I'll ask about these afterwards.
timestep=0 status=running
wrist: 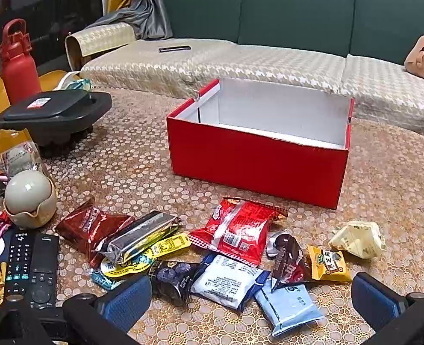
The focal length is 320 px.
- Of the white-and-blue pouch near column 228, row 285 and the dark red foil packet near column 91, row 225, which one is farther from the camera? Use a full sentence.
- Depth comparison of the dark red foil packet near column 91, row 225 and the white-and-blue pouch near column 228, row 285: the farther is the dark red foil packet.
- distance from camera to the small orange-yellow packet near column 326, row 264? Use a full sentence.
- The camera is separated from the small orange-yellow packet near column 326, row 264 by 0.347 meters.
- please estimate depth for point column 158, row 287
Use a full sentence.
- From where the picture was taken, point column 158, row 287 is about 0.341 meters away.
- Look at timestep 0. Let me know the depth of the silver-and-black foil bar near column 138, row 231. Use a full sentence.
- The distance between the lens and the silver-and-black foil bar near column 138, row 231 is 0.400 meters.
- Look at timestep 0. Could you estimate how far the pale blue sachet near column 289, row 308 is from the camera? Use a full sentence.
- From the lens, the pale blue sachet near column 289, row 308 is about 0.302 meters away.
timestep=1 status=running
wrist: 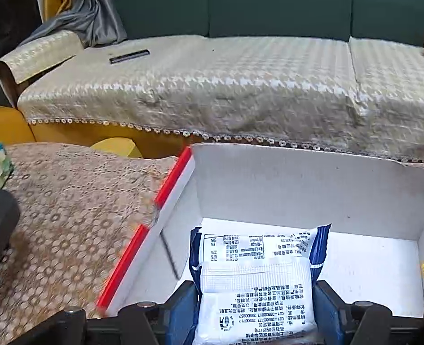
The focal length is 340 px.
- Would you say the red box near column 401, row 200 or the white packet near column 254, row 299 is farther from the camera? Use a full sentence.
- Checking the red box near column 401, row 200 against the white packet near column 254, row 299, the farther from the camera turns out to be the red box.
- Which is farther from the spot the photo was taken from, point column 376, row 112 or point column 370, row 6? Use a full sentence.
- Between point column 376, row 112 and point column 370, row 6, the one lying at greater depth is point column 370, row 6.
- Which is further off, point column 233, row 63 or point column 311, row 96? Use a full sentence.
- Of point column 233, row 63 and point column 311, row 96, the more remote from the camera is point column 233, row 63.
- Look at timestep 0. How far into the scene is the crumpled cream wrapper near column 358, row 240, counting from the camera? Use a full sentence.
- Along the camera's viewing axis, the crumpled cream wrapper near column 358, row 240 is 0.363 meters out.
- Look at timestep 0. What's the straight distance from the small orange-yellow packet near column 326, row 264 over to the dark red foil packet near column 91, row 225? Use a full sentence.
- Taking depth into account, the small orange-yellow packet near column 326, row 264 and the dark red foil packet near column 91, row 225 are 0.303 meters apart.
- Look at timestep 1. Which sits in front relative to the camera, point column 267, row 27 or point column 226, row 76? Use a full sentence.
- Of point column 267, row 27 and point column 226, row 76, the camera is closer to point column 226, row 76.
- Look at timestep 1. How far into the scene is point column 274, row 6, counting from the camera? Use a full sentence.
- In camera coordinates, point column 274, row 6 has a depth of 1.324 meters.
